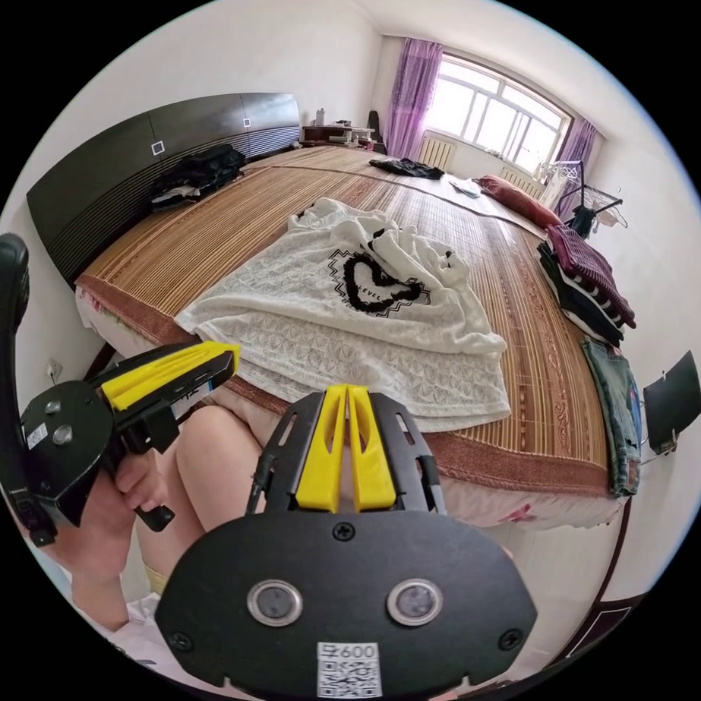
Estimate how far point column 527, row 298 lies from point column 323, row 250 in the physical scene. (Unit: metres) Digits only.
0.631

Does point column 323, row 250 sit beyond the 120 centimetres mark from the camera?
no

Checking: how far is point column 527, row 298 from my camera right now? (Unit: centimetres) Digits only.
53.1

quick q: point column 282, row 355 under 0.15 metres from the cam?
no

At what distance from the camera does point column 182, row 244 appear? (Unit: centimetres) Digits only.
50.9

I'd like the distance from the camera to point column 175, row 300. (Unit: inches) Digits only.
15.4

